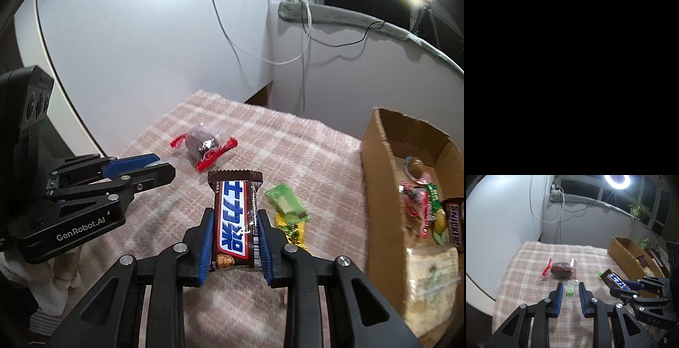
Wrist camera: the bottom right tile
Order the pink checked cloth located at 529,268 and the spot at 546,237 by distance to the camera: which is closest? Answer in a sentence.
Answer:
The pink checked cloth located at 529,268 is nearer the lens.
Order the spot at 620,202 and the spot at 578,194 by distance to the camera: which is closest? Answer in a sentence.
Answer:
The spot at 620,202 is nearer the lens.
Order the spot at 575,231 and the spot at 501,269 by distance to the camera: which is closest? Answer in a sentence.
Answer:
The spot at 501,269 is nearer the lens.
